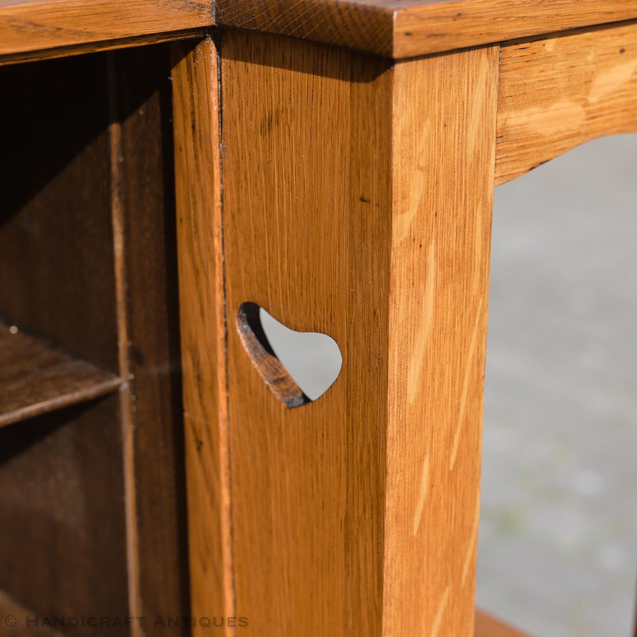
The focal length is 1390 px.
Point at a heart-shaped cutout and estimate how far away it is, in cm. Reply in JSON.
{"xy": [288, 356], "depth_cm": 57.9}
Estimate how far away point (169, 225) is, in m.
0.251
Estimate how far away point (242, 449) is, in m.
0.251
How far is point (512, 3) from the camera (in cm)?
22.8
